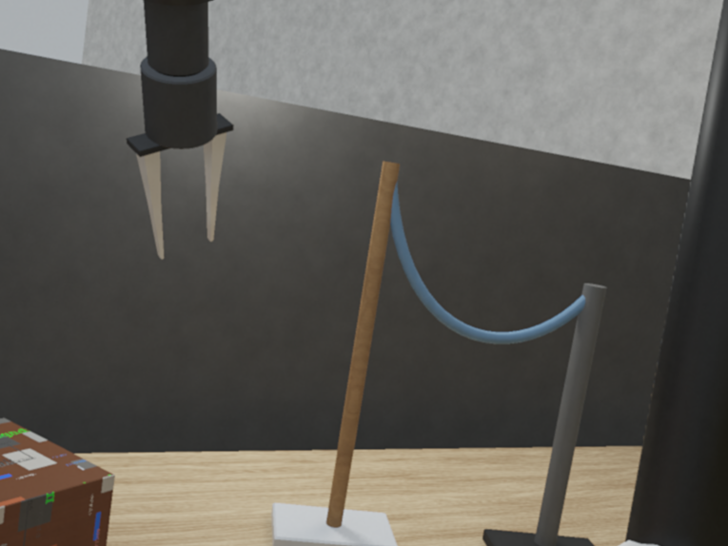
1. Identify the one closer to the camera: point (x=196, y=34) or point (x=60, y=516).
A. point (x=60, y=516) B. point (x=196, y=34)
B. point (x=196, y=34)
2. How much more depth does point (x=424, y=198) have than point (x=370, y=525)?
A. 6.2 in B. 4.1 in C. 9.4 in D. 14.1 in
D. 14.1 in
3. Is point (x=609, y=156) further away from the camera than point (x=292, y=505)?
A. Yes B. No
A. Yes
